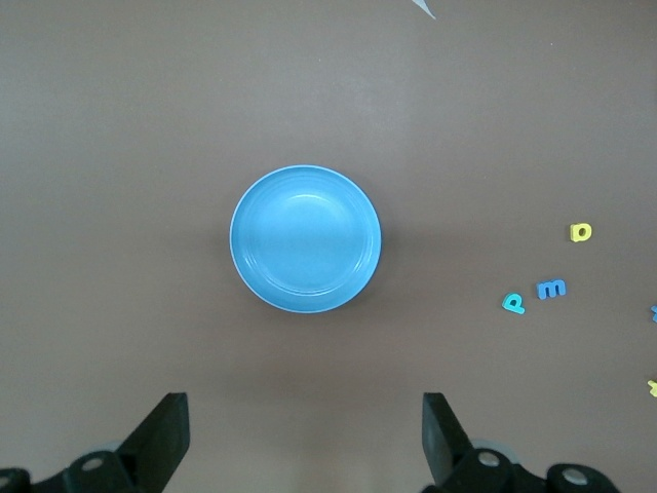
Question: Need depth of pixel x=34, y=462 from the camera. (Unit: centimeters) Number only.
Answer: 63.2

Question: Estimate depth: pixel x=551, y=39. (Unit: centimeters) Number only.
Answer: 48.5

Question: Okay, pixel x=414, y=457 versus pixel x=155, y=136: which one's closer to the camera?
Answer: pixel x=155, y=136

